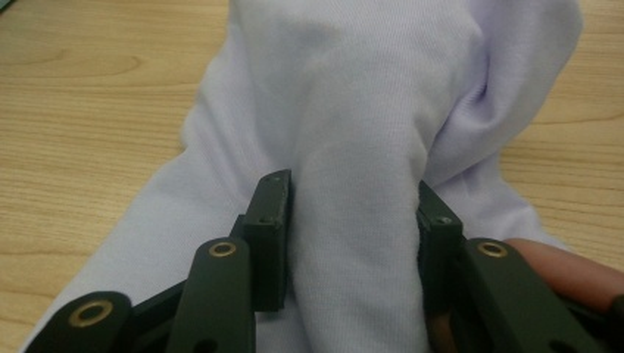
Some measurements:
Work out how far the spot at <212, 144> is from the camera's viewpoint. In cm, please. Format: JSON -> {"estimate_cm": 11}
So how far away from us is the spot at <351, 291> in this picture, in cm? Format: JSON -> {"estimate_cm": 7}
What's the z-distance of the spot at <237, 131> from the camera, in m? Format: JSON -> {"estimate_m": 0.11}
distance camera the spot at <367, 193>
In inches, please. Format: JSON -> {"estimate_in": 3}
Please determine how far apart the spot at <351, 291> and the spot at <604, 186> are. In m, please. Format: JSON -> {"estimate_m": 0.12}
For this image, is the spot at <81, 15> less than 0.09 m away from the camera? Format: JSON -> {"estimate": false}
